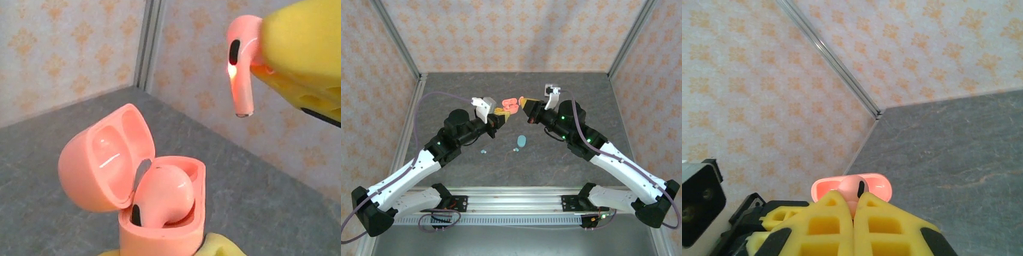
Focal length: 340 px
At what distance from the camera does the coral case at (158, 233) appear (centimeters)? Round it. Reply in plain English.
7 cm, roughly.

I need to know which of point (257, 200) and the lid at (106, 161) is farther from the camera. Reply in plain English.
Point (257, 200) is further.

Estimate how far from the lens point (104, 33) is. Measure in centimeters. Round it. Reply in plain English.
Point (104, 33) sits about 78 cm away.

